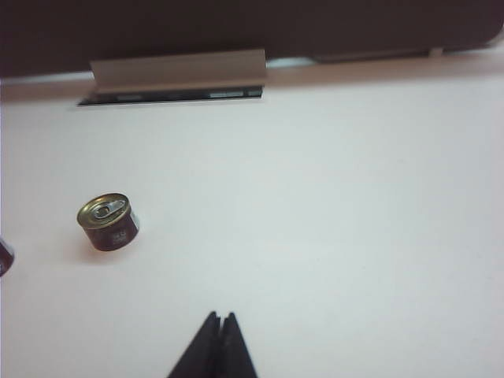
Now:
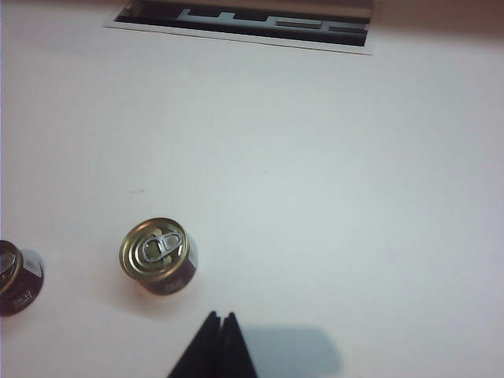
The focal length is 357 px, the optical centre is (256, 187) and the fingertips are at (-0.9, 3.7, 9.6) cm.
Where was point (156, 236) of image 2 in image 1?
[106, 204]
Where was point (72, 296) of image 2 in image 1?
[38, 264]
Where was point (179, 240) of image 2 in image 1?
[123, 204]
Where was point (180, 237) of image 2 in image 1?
[124, 202]
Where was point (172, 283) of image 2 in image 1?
[118, 233]
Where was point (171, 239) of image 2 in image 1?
[117, 204]
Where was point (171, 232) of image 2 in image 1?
[117, 200]
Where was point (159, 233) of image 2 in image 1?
[108, 202]
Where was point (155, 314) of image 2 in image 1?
[105, 262]
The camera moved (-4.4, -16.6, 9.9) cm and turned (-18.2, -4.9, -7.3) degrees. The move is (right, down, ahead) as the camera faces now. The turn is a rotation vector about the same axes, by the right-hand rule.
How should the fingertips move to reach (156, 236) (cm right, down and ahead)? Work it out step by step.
Match in image 1: (106, 204)
Lens distortion: small
Without the rotation = (106, 204) rotated by (18.2, 4.9, 7.3) degrees = (142, 72)
Shift in y = 72 - 236 = -164 px
Pixels from centre = 72 - 187 = -115 px
Depth = (focal length × move down - pixels from centre × move ahead) / shift = (357 × (-16.6) - (-115) × 9.9) / (-164) = (-5926.2 - (-1138.5)) / (-164) = -4787.7 / (-164) = 29.2 cm
Right of the camera = (x - centre x) × depth / focal length = (156 - 256) × 29.2 / 357 = -8.2 cm
Down from the camera = (y - centre y) × depth / focal length = (236 - 187) × 29.2 / 357 = 4.0 cm
From the fingertips = (right, down, depth) - fingertips = (-8.2, 4.0, 29.2) - (-0.9, 3.7, 9.6) = (-7.3, 0.3, 19.6) cm
Is that point where the fingertips would close? no
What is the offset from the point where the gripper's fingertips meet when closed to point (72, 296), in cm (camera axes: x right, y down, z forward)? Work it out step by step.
Match in image 1: (38, 264)
Lens distortion: small
Without the rotation = (38, 264) rotated by (18.2, 4.9, 7.3) degrees = (79, 124)
Shift in y = 124 - 296 = -172 px
Pixels from centre = 124 - 187 = -63 px
Depth = (focal length × move down - pixels from centre × move ahead) / shift = (357 × (-16.6) - (-63) × 9.9) / (-172) = (-5926.2 - (-623.7)) / (-172) = -5302.5 / (-172) = 30.8 cm
Right of the camera ≈ -15.7 cm
Down from the camera ≈ 9.3 cm
From the fingertips = (right, down, depth) - fingertips = (-15.7, 9.3, 30.8) - (-0.9, 3.7, 9.6) = (-14.8, 5.6, 21.2) cm
Is that point where the fingertips would close? no
